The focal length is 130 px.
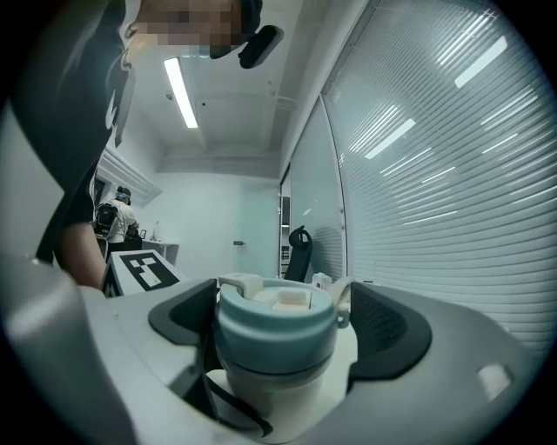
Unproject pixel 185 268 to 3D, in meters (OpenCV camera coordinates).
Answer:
(-1.900, 0.948, 2.207)

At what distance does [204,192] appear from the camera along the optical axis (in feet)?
8.424

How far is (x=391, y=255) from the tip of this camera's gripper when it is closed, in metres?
0.534

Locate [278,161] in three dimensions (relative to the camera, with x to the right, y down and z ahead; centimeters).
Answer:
(-6.8, -147.8, 302.7)

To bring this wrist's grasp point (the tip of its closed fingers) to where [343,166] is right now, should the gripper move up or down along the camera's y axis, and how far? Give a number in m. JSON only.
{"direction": "up", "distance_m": 0.398}

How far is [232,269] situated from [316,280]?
7.088 feet

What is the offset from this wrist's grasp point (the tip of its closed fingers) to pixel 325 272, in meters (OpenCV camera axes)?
(0.327, 0.315, 0.781)

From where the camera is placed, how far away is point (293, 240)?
1090 millimetres

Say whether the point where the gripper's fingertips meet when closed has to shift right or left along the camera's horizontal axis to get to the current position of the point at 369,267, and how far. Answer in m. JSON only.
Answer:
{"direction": "right", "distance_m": 0.407}

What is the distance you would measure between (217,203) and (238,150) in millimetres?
1442

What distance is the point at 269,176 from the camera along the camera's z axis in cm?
289.4

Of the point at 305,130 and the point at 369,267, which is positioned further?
the point at 305,130

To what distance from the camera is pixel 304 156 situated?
1.442 m

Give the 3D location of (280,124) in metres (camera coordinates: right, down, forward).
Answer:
(-0.004, -2.092, 2.448)

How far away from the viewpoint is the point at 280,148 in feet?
9.982

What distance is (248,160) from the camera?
9.531 ft

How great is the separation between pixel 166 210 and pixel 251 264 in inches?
87.33

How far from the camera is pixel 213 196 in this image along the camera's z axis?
2.583 m

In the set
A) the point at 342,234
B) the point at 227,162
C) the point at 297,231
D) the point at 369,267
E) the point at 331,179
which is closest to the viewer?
the point at 369,267

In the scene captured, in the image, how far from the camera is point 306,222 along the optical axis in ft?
4.124

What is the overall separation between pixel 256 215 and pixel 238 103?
224.9cm

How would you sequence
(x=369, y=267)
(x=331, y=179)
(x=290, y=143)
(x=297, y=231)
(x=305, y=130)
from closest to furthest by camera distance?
(x=369, y=267), (x=331, y=179), (x=297, y=231), (x=305, y=130), (x=290, y=143)

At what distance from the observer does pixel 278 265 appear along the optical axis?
2.541 m

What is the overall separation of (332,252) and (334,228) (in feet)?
0.526

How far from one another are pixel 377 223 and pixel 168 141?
4.264m

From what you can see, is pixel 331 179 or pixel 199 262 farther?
pixel 199 262

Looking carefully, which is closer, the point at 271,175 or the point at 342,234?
the point at 342,234
